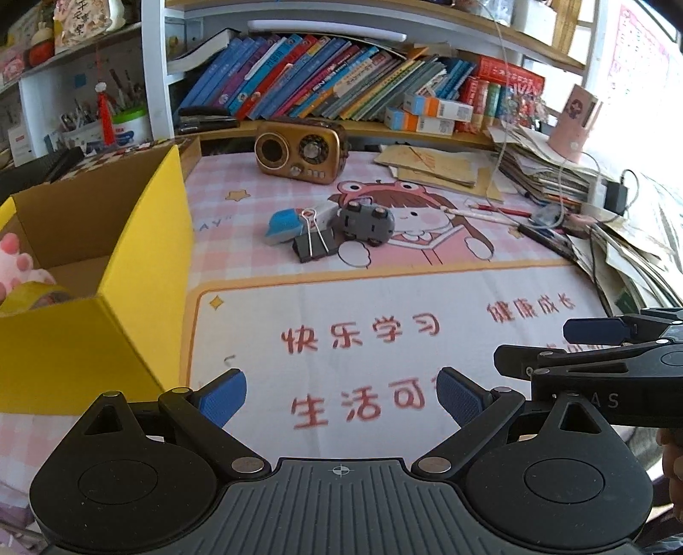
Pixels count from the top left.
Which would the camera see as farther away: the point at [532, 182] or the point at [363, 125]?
point at [363, 125]
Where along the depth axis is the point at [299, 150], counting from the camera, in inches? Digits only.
16.6
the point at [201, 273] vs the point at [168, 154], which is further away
point at [201, 273]
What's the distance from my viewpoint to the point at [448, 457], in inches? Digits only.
2.4
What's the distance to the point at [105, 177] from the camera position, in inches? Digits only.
9.6
